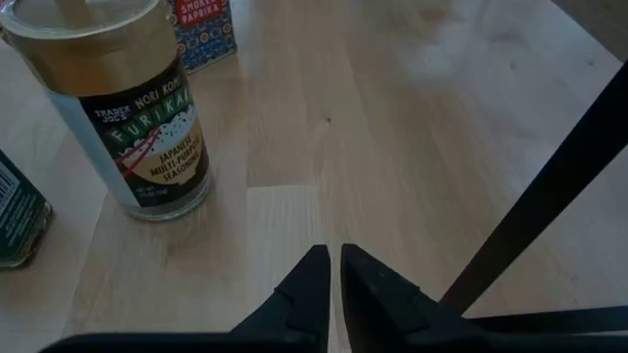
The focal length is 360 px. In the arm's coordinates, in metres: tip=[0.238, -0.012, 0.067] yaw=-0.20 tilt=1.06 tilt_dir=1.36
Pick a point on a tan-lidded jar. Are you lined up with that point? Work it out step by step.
Tan-lidded jar: pixel (94, 42)
Going straight down, the gripper lands at: (319, 347)
Error right in the picture ≈ -0.086 m
Error up in the picture ≈ 0.069 m
Picture right, in the arm's axes = (cos(yaw), sin(yaw)) = (cos(-0.20), sin(-0.20)) = (0.980, -0.199)
Picture up, in the arm's axes = (-sin(yaw), cos(yaw)) = (0.199, 0.980)
Move = error right × picture right + error up × picture up = -0.086 × (0.980, -0.199) + 0.069 × (0.199, 0.980) = (-0.071, 0.085) m
Goal = tip + move = (0.238, -0.012) + (-0.071, 0.085) = (0.167, 0.073) m
Distance to move = √((-0.071)² + 0.085²) = 0.111 m
Lined up (within 0.02 m)? 0.111 ≥ 0.02, so no
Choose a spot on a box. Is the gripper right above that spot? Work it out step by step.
Box: pixel (202, 23)
Going straight down, the gripper lands at: (319, 347)
Error right in the picture ≈ -0.090 m
Error up in the picture ≈ 0.236 m
Picture right, in the arm's axes = (cos(yaw), sin(yaw)) = (cos(-0.20), sin(-0.20)) = (0.980, -0.199)
Picture up, in the arm's axes = (-sin(yaw), cos(yaw)) = (0.199, 0.980)
Move = error right × picture right + error up × picture up = -0.090 × (0.980, -0.199) + 0.236 × (0.199, 0.980) = (-0.041, 0.249) m
Goal = tip + move = (0.238, -0.012) + (-0.041, 0.249) = (0.197, 0.237) m
Distance to move = √((-0.041)² + 0.249²) = 0.252 m
Lined up (within 0.02 m)? 0.252 ≥ 0.02, so no
